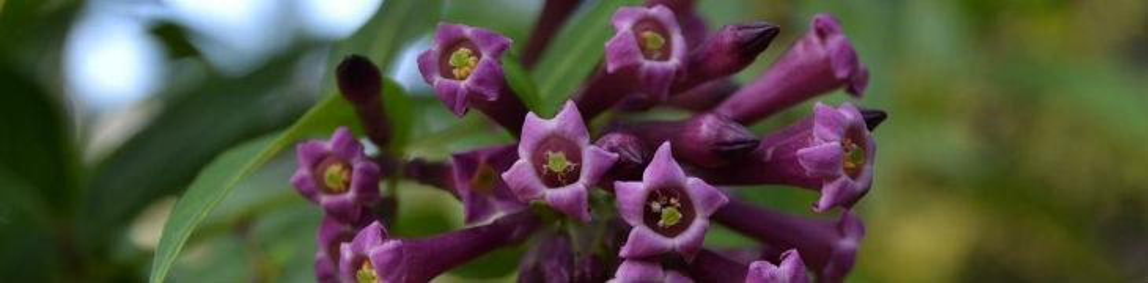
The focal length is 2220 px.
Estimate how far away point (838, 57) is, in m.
0.260
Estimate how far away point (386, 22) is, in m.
0.278
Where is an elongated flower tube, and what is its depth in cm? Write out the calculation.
Position in the image: (812, 158)
Endpoints: (697, 173), (875, 148)
Size in pixels = √((875 - 697)² + (173 - 148)²) = 180 px
True size ≈ 1.9 cm
Depth = focal length · true size / size in pixels = 2220 · 1.9 / 180 = 23.4 cm
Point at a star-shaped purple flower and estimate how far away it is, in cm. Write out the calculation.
Position in the image: (559, 162)
Endpoints: (554, 117), (566, 214)
Size in pixels = √((566 - 554)² + (214 - 117)²) = 98 px
True size ≈ 1.0 cm
Depth = focal length · true size / size in pixels = 2220 · 1.0 / 98 = 22.7 cm
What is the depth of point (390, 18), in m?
0.279
